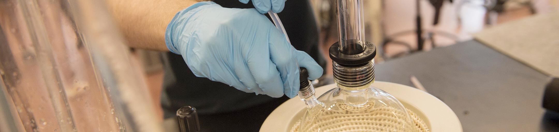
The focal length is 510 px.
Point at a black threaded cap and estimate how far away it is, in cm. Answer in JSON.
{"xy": [353, 57], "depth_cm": 49.9}
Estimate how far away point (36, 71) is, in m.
0.39
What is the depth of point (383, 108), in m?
0.59
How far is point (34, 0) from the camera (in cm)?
36.0
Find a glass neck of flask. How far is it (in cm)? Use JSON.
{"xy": [354, 76], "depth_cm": 51.8}
